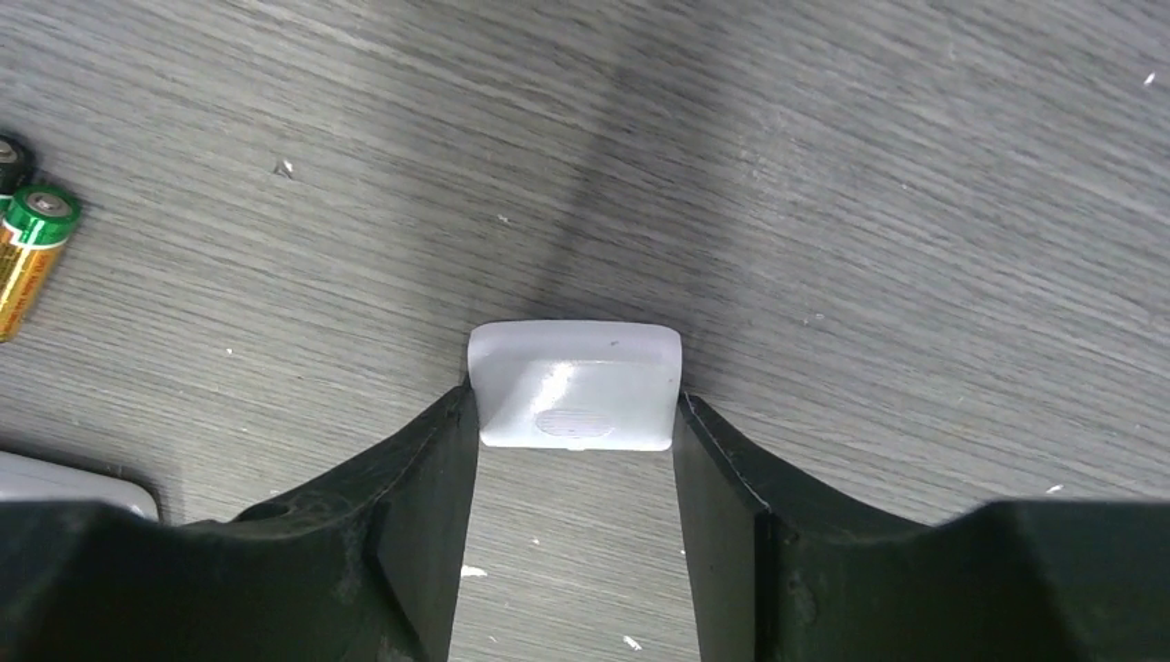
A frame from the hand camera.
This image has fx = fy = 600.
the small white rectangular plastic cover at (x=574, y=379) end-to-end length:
4.8 cm
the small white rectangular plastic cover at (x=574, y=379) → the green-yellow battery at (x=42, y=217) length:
11.3 cm
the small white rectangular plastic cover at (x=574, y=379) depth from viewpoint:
13.4 cm
